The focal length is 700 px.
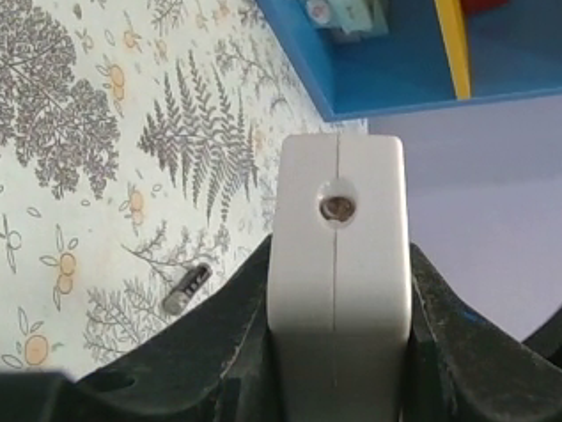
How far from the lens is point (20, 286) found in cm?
26.2

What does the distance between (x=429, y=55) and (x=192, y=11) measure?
307 mm

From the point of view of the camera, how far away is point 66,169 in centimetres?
29.2

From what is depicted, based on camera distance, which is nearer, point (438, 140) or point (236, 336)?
point (236, 336)

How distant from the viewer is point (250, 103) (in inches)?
19.52

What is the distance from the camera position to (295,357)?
10.3 centimetres

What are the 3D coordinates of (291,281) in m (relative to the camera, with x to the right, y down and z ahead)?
(0.002, 0.010, 0.099)

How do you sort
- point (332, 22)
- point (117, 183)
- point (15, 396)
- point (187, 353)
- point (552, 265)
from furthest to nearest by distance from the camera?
point (552, 265), point (332, 22), point (117, 183), point (187, 353), point (15, 396)

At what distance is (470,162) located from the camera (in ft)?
2.86

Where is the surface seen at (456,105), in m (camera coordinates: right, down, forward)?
(0.163, -0.098, 0.630)

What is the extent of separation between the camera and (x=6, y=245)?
257mm

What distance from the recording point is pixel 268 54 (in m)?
0.54

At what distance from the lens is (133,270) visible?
335 mm

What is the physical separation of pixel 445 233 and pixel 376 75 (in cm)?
27.6

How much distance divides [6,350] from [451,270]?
666 millimetres

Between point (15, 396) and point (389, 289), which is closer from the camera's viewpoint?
point (15, 396)

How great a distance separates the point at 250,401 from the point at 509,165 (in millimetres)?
825

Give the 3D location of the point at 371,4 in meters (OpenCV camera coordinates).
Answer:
(0.079, -0.181, 0.597)

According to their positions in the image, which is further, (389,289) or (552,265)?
(552,265)

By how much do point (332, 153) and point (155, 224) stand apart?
25.6 centimetres

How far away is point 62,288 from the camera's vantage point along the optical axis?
28.5 centimetres

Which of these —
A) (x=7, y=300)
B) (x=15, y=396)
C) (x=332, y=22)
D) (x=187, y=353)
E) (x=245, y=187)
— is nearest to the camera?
(x=15, y=396)

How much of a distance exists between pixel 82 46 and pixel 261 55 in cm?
23.2
